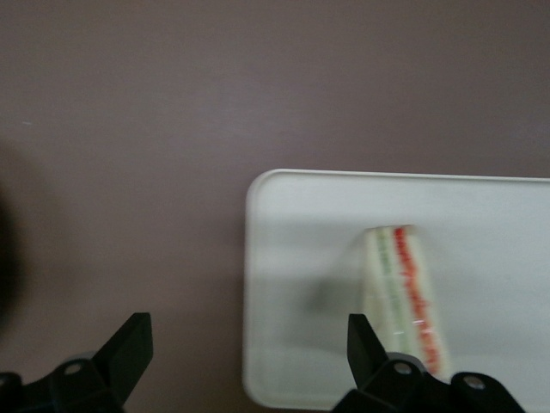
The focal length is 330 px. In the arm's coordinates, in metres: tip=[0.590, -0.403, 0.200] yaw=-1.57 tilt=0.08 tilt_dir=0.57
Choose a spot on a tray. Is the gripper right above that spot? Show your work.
Tray: at (292, 259)
Going straight down, the gripper lands at: (272, 242)
Offset right in the image ≈ 0.021 m
Offset up in the image ≈ -0.018 m
Image right, in the arm's axes = (cos(yaw), sin(yaw)) = (cos(-1.57), sin(-1.57)) = (0.001, -1.000)
Image up, in the arm's axes = (-sin(yaw), cos(yaw)) = (1.000, 0.001)
Move = offset right × image right + offset up × image up = 0.021 × (0.001, -1.000) + (-0.018) × (1.000, 0.001) = (-0.018, -0.021) m
Target = tip + move = (0.590, -0.403) + (-0.018, -0.021) = (0.572, -0.424) m
Length of the move = √((-0.018)² + (-0.021)²) = 0.028 m
Lined up (within 0.02 m)? 0.028 ≥ 0.02, so no
